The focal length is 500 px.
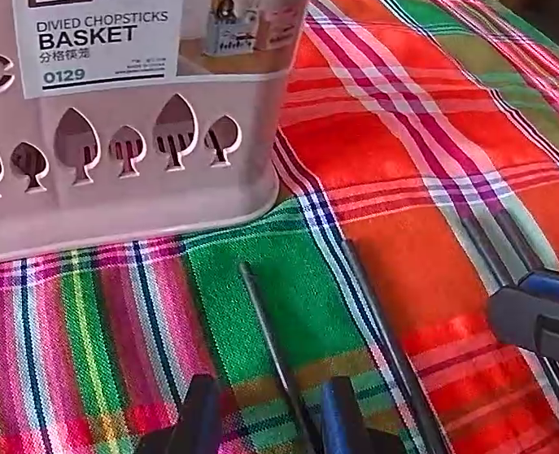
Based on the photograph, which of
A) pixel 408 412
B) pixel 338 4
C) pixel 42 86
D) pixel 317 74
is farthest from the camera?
pixel 338 4

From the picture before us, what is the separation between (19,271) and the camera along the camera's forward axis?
0.137 metres

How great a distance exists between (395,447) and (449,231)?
4.19 inches

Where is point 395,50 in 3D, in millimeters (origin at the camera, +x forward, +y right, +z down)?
(262, 65, -99)

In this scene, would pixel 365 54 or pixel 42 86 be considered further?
pixel 365 54

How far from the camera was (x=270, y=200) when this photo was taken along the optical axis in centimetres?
17.0

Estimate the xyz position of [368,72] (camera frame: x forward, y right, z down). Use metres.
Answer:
(0.241, 0.044, -0.078)

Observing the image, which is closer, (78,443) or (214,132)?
(78,443)

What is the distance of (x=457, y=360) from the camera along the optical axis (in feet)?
0.467

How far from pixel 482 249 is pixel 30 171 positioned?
0.504 ft

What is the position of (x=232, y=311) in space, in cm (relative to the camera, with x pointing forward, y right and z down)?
(14.1, -1.3, 2.4)

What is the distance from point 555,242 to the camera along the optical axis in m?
0.184

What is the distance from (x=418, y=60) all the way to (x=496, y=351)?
0.571 ft

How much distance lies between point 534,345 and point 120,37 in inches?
5.64

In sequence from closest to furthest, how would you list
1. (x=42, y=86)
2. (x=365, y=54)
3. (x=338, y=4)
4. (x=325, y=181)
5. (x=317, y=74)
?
1. (x=42, y=86)
2. (x=325, y=181)
3. (x=317, y=74)
4. (x=365, y=54)
5. (x=338, y=4)

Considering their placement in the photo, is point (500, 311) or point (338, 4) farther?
point (338, 4)

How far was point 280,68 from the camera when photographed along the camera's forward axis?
0.426ft

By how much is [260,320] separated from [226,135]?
0.054m

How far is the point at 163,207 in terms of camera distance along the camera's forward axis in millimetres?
153

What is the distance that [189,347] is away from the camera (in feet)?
0.430

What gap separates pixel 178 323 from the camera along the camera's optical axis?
13.5 cm

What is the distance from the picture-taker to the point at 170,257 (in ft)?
0.489

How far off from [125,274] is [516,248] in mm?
141
